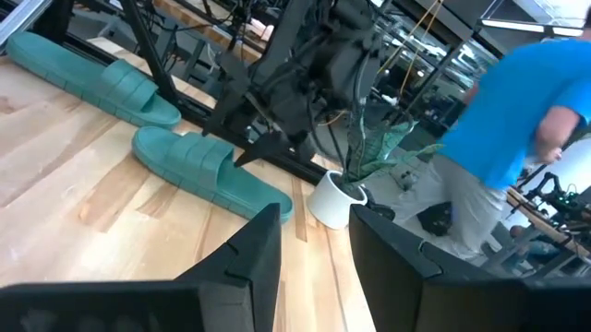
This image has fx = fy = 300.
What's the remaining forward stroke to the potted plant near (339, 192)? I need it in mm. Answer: 400 mm
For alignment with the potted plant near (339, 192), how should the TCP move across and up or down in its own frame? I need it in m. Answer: Right by 0.071 m / down by 0.187 m
